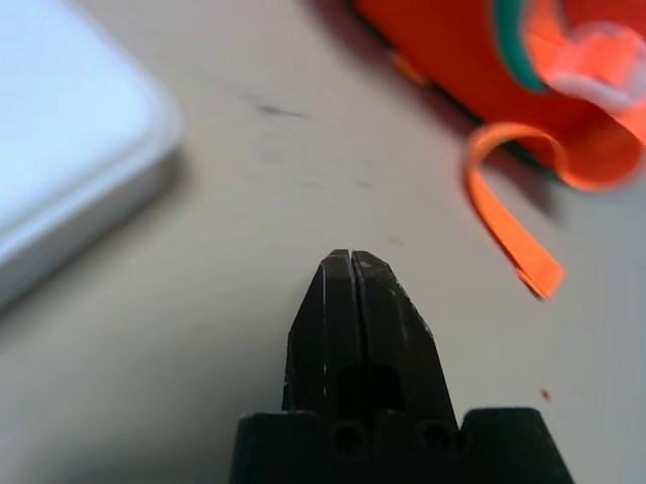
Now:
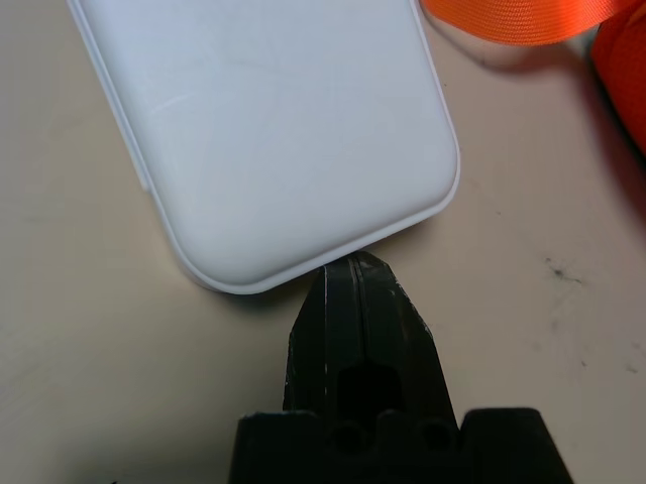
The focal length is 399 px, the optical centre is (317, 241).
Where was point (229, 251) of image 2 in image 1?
out of view
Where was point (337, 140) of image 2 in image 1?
out of view
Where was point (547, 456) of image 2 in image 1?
on the gripper
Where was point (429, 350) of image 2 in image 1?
on the gripper
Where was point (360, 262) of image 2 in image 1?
on the gripper
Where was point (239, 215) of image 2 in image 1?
out of view
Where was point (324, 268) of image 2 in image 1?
on the gripper
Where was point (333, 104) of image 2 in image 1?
out of view
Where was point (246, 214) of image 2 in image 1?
out of view
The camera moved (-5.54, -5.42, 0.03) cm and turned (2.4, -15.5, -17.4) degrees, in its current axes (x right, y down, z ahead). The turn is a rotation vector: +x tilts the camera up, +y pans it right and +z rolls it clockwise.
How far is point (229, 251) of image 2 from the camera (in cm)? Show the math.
Match in image 1: out of view, so can't triangulate
Estimated depth: about 10.2 cm
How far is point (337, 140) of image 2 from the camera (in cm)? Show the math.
Match in image 1: out of view, so can't triangulate
Estimated depth: about 11.1 cm
